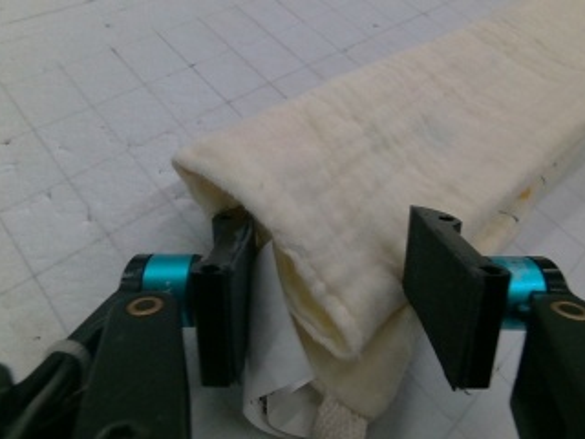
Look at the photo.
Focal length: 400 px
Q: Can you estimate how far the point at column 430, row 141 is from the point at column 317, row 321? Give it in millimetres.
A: 78 millimeters
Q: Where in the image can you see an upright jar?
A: I can't answer that: there isn't an upright jar in the photo.
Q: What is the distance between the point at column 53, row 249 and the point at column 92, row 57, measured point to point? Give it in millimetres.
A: 80 millimeters
